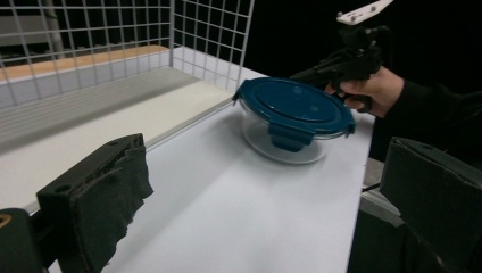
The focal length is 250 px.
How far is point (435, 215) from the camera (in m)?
0.069
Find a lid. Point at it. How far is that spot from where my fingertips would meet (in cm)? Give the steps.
Where the fingertips would meet: pixel (262, 153), depth ≈ 11.4 cm
Lid: pixel (305, 114), depth ≈ 29.0 cm
Forward = object depth - fingertip depth = 29.0 - 11.4 = 17.6 cm
Right of the fingertips ≈ 6.6 cm
Down from the fingertips ≈ -3.4 cm
Straight-line distance = √(forward² + right² + down²) = √(17.6² + 6.6² + (-3.4)²) = 19.1 cm
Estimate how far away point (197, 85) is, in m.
0.429
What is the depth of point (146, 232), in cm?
20.4
